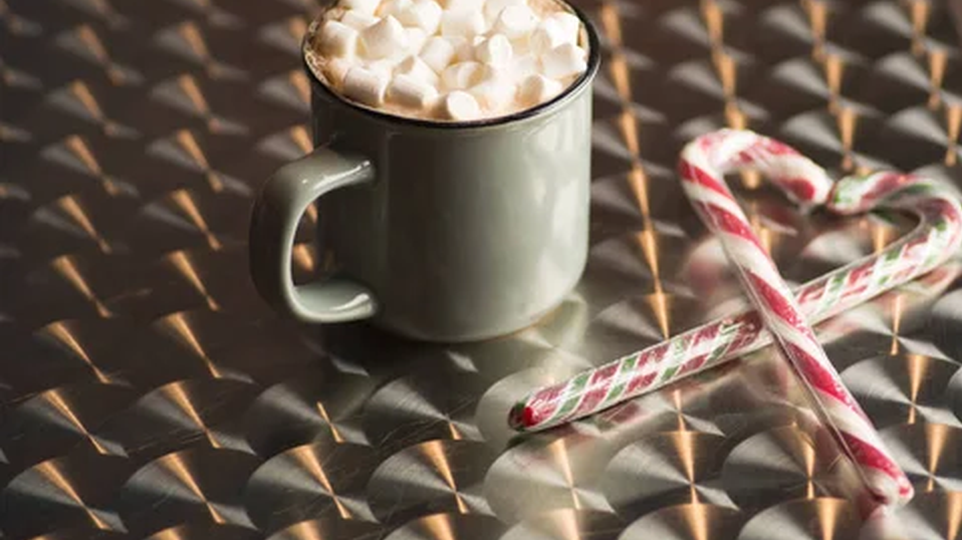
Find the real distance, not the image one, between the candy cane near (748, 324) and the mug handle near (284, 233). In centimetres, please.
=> Between the candy cane near (748, 324) and the mug handle near (284, 233), the distance is 14.2 centimeters.
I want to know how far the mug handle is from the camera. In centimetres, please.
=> The camera is separated from the mug handle by 70.6 centimeters.
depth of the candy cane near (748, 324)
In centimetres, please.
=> From where the picture was taken, the candy cane near (748, 324) is about 75.3 centimeters away.
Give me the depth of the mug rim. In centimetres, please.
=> The mug rim lies at roughly 70.3 centimeters from the camera.
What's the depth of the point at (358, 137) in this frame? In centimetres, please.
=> Relative to the camera, the point at (358, 137) sits at a depth of 71.2 centimeters.
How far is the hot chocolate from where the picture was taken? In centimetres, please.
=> The hot chocolate lies at roughly 72.3 centimeters from the camera.
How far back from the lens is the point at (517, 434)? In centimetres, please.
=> The point at (517, 434) sits 72.7 centimeters from the camera.
